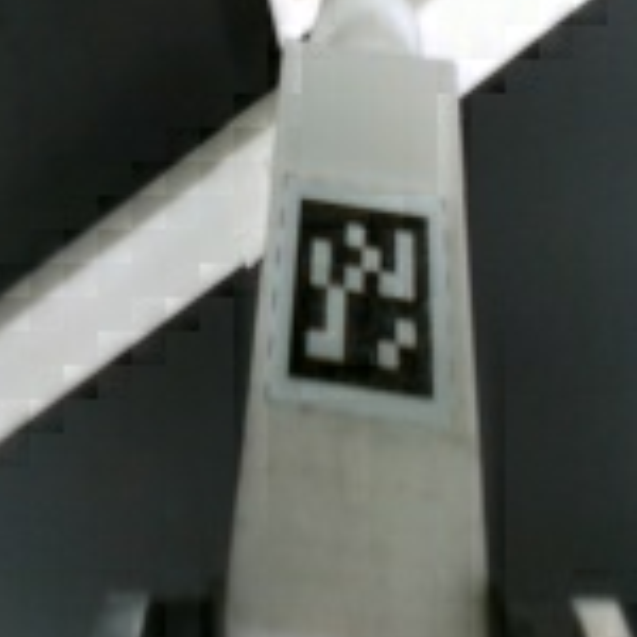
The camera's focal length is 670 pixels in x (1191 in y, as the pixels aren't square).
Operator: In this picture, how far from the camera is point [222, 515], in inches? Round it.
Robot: 11 in
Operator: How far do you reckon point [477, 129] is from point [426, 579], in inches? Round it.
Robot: 7 in
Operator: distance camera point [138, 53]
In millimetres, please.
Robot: 233 mm
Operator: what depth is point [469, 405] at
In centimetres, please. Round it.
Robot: 8 cm
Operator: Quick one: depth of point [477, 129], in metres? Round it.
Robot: 0.24 m
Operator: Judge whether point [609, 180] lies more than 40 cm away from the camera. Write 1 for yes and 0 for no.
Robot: 0
